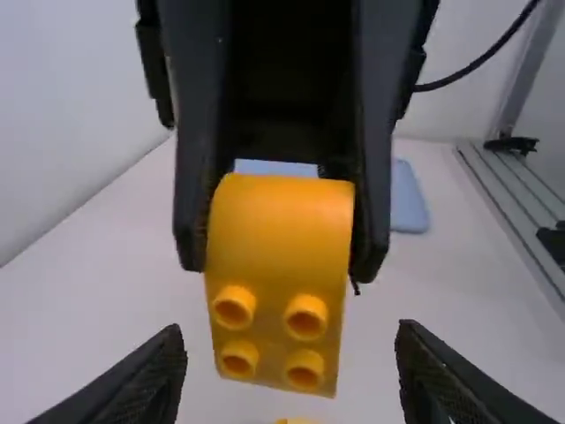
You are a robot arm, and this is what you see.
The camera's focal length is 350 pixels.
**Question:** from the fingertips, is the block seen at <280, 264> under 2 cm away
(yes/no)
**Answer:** No

